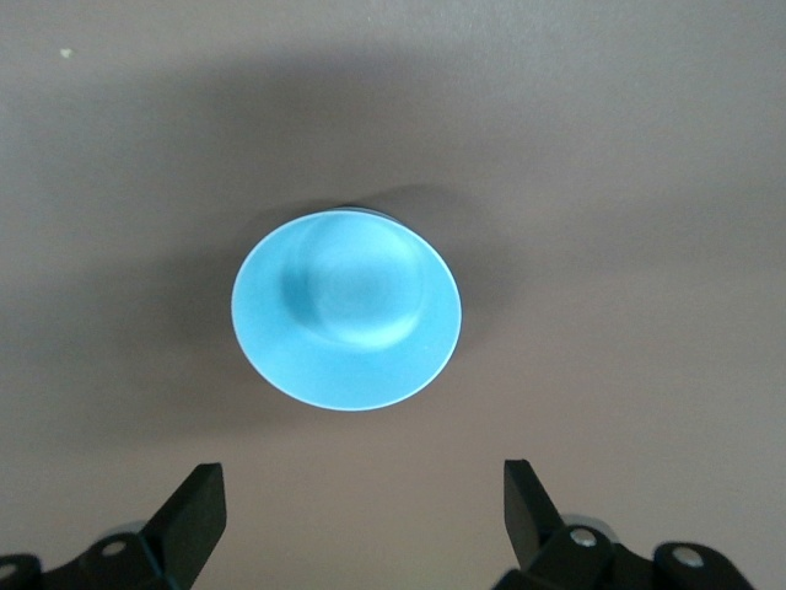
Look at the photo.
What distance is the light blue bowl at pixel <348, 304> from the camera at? I'd estimate 29.7 centimeters.
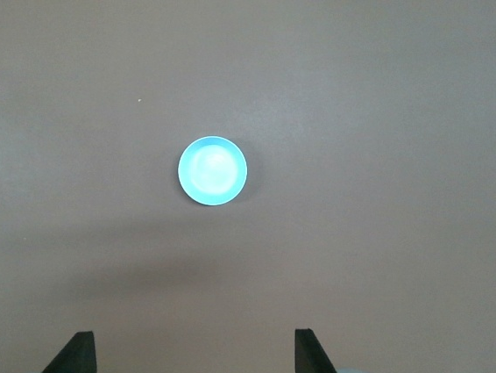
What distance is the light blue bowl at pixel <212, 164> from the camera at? I'd estimate 62.0 centimeters.
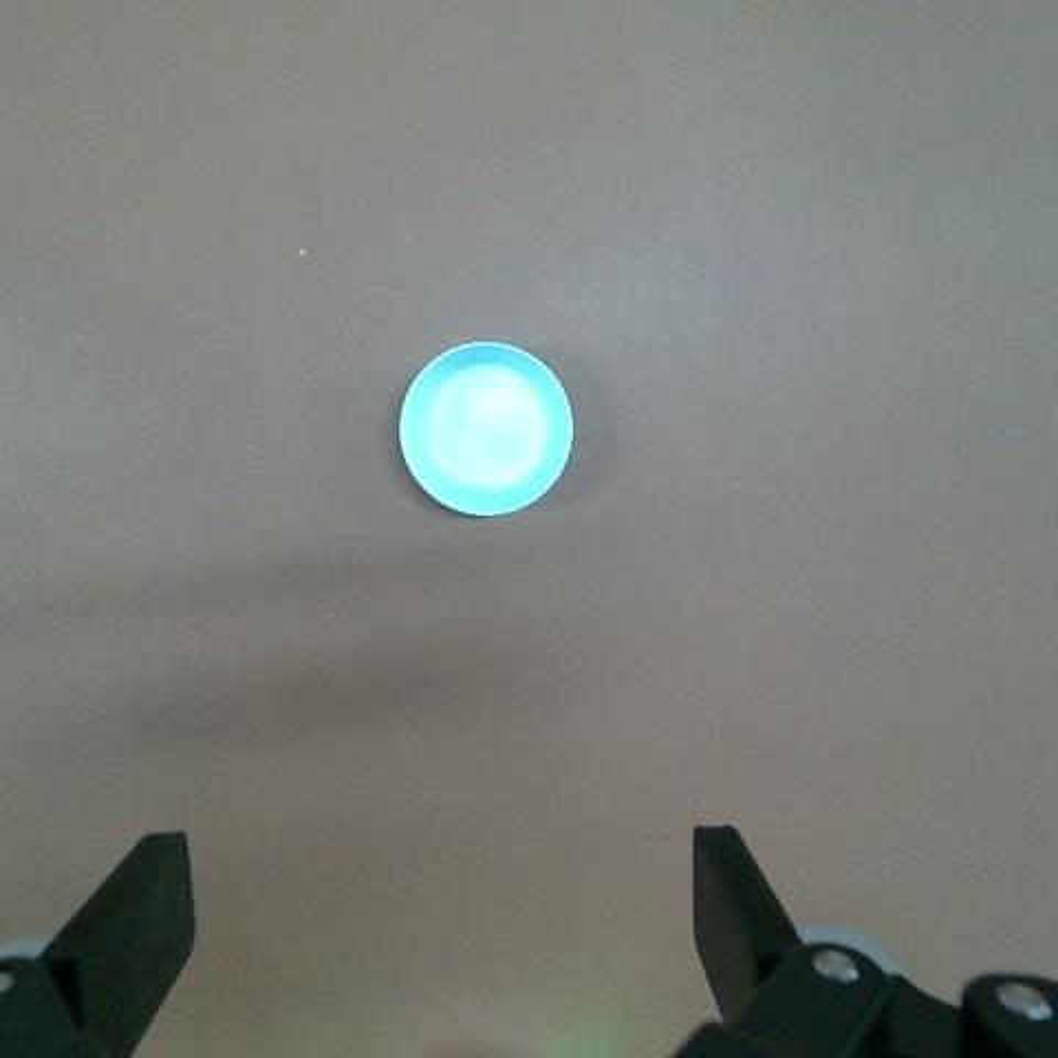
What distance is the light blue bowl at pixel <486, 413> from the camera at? I'd estimate 62.0 centimeters.
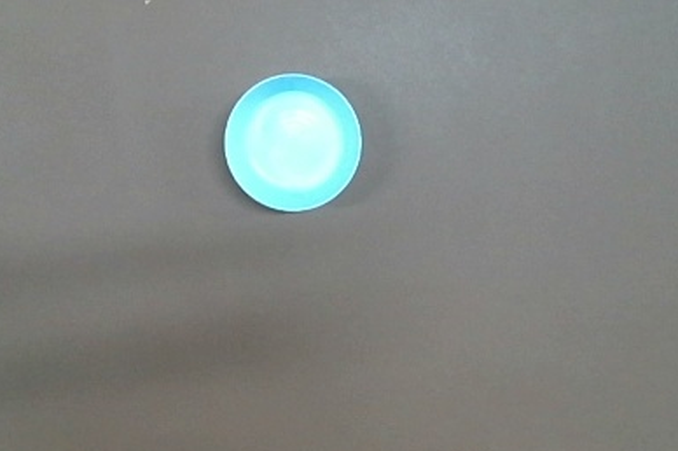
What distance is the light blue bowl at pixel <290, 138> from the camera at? I'd estimate 62.2 centimeters.
